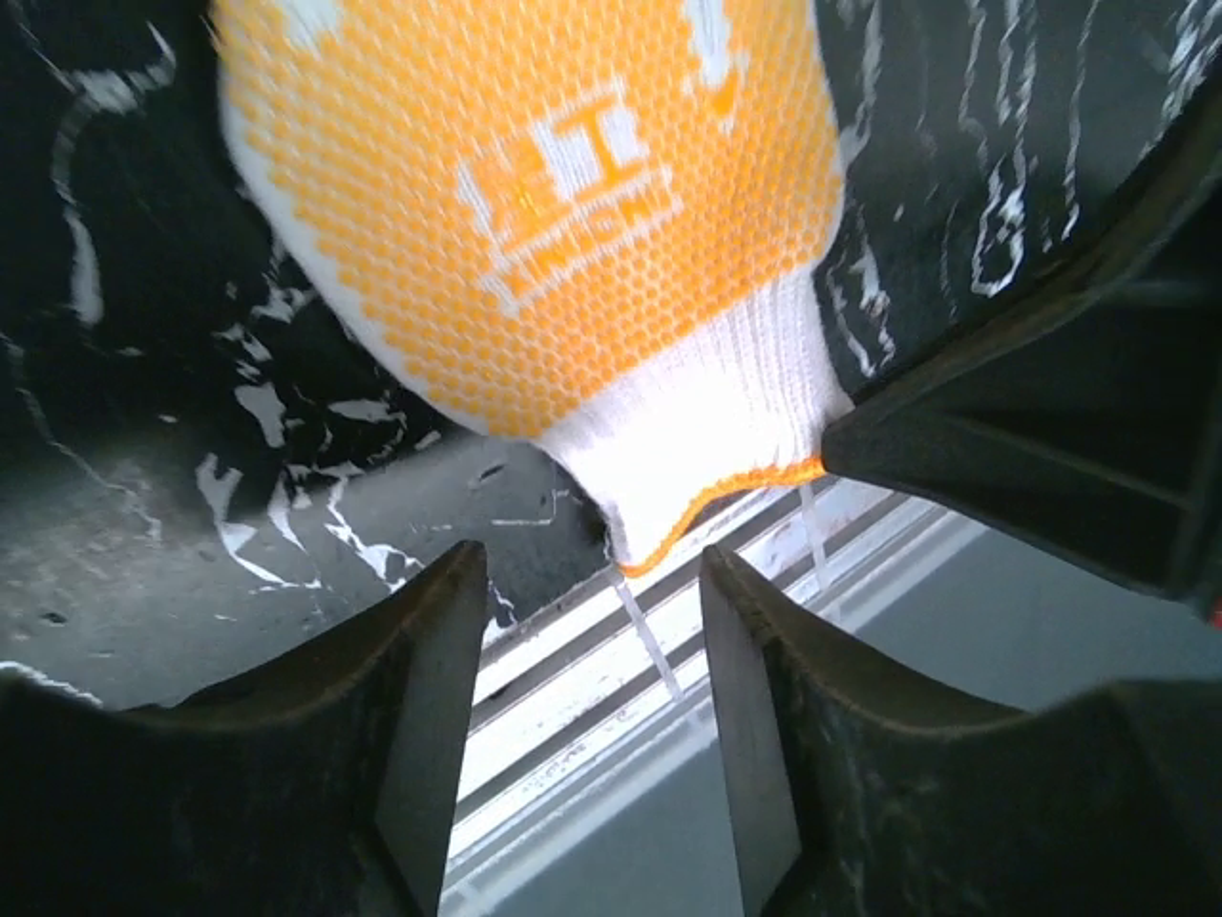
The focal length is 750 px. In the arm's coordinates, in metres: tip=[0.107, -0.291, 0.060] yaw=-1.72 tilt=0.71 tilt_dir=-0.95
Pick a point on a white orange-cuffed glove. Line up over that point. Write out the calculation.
White orange-cuffed glove: at (562, 205)
Spot straight below the gripper: (497, 477)
Gap right in the picture ≈ 0.009 m
Gap up in the picture ≈ 0.065 m
Picture right, in the arm's axes = (cos(yaw), sin(yaw)) = (cos(-1.72), sin(-1.72)) = (-0.149, -0.989)
Picture up, in the arm's axes = (-sin(yaw), cos(yaw)) = (0.989, -0.149)
Move = gap right × picture right + gap up × picture up = 0.009 × (-0.149, -0.989) + 0.065 × (0.989, -0.149) = (0.063, -0.019) m
Goal = tip + move = (0.107, -0.291) + (0.063, -0.019) = (0.170, -0.310) m
Length of the move = √(0.063² + (-0.019)²) = 0.066 m
Lined up to begin with (within 0.02 m)? 0.066 ≥ 0.02, so no
